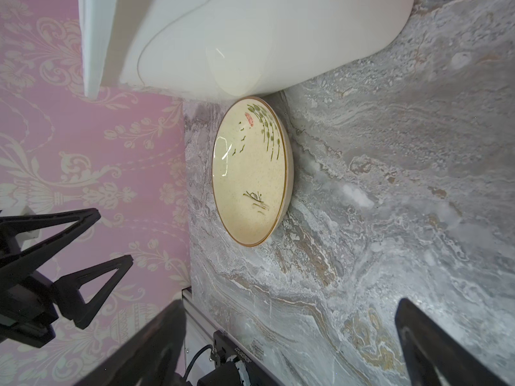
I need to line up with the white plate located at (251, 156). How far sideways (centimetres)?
5.0 centimetres left to line up with the white plate located at (251, 156).
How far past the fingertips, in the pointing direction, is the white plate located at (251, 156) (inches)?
Still 9.4 inches.
